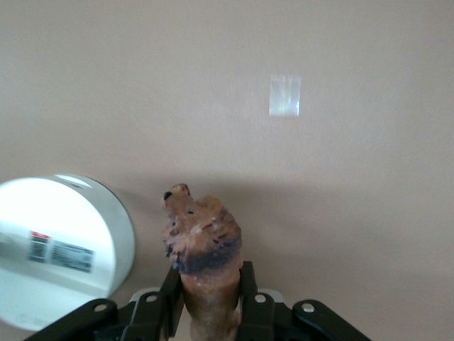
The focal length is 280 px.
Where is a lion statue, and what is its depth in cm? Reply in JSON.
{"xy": [203, 245], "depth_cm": 12.2}
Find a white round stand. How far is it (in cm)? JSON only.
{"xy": [57, 249], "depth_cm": 21.1}
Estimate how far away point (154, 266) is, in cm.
23.5
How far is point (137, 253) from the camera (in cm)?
23.6
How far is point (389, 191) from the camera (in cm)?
21.9
